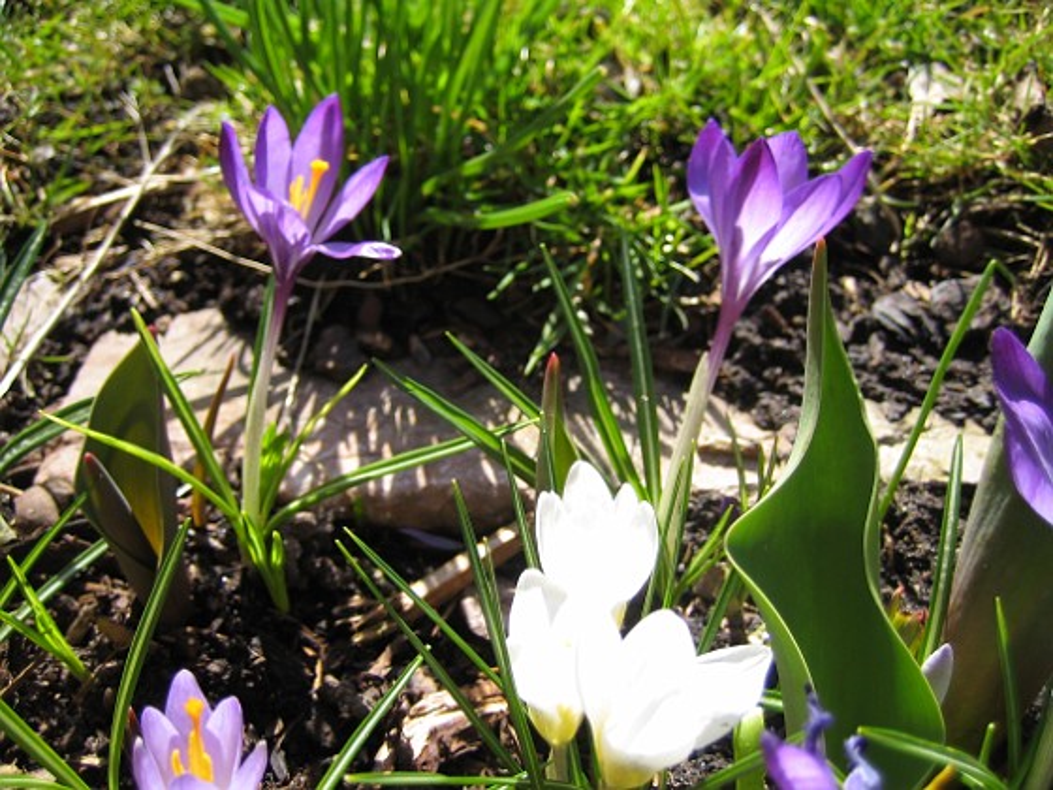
Of the purple crocus flower at pixel 753,245 and the flat stone at pixel 412,424, which has the smaller depth? the purple crocus flower
Can you estimate how wide the green leaf at pixel 132,476 actually is? 2 centimeters
2 centimeters wide hole, the partially opened crocus at pixel 292,243 pass or not no
Need to know how long the flat stone at pixel 412,424 is before moving on. 27 centimeters
What is the Euclidean distance between the flower stem at pixel 689,442 and the green leaf at pixel 132,476? 14 centimeters
What is the length of the green leaf at pixel 132,476 at its widest or tallest, whichever is longer? 7 centimeters
Measure the flower stem at pixel 689,442 for me, longest side. 7 centimeters
Length of the partially opened crocus at pixel 292,243? 13 centimeters
